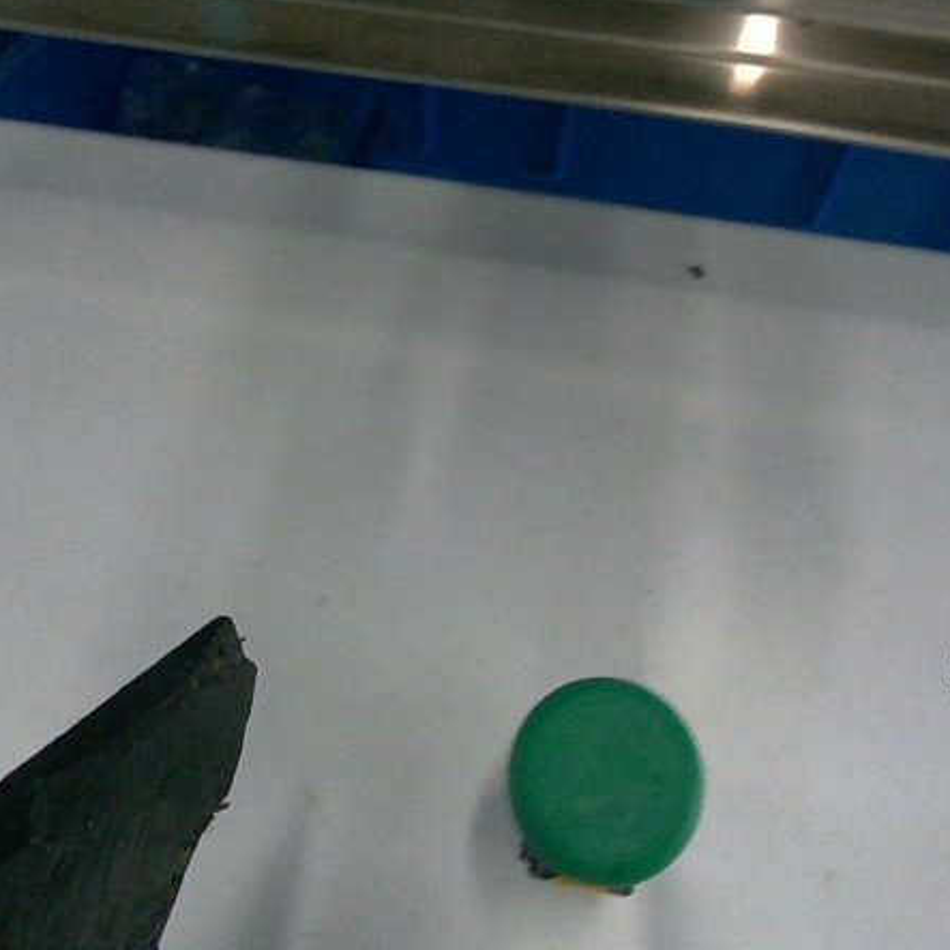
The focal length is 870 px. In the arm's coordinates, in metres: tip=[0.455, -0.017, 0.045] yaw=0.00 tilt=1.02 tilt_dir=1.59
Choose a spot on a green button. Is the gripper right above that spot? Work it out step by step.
Green button: pixel (607, 781)
Where the gripper would land: (582, 750)
Gap right in the picture ≈ 0.005 m
Gap up in the picture ≈ -0.005 m
Picture right, in the arm's axes = (cos(yaw), sin(yaw)) = (cos(0.00), sin(0.00)) = (1.000, 0.000)
Picture up, in the arm's axes = (-sin(yaw), cos(yaw)) = (0.000, 1.000)
Move = gap right × picture right + gap up × picture up = 0.005 × (1.000, 0.000) + (-0.005) × (0.000, 1.000) = (0.005, -0.005) m
Target = tip + move = (0.455, -0.017) + (0.005, -0.005) = (0.460, -0.022) m
Distance to move = √(0.005² + (-0.005)²) = 0.007 m
Lined up (within 0.02 m)? 0.007 < 0.02, so yes
